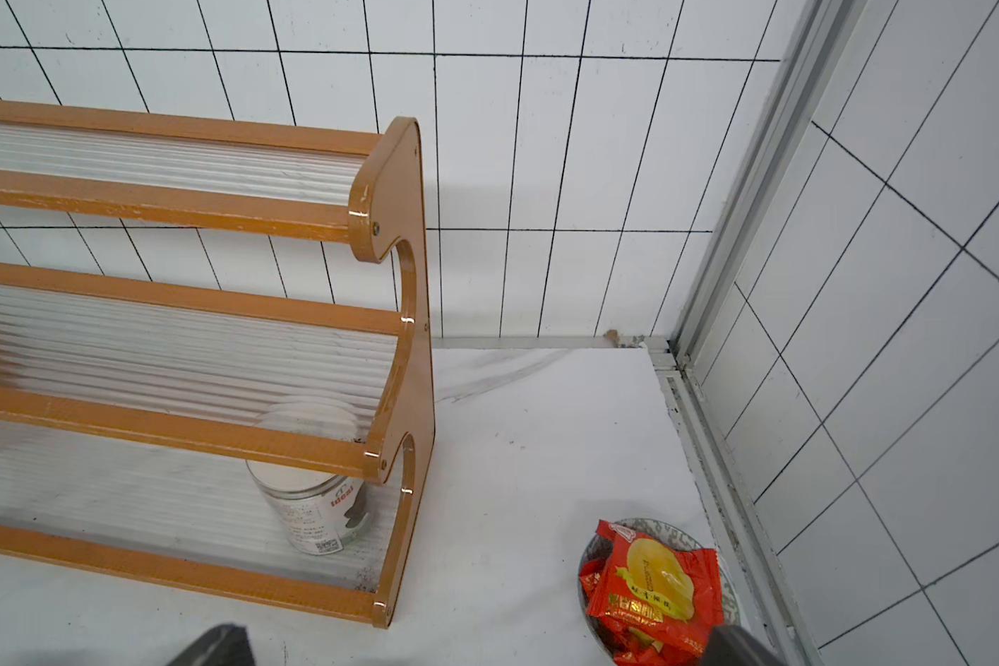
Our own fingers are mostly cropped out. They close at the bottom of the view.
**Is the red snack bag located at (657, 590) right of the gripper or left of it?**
Right, I think.

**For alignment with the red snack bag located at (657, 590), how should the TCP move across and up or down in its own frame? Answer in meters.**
The gripper should go 0.131 m to the right and 0.195 m down.

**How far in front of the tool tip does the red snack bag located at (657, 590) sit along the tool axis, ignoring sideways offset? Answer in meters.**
0.184 m from the fingertips.

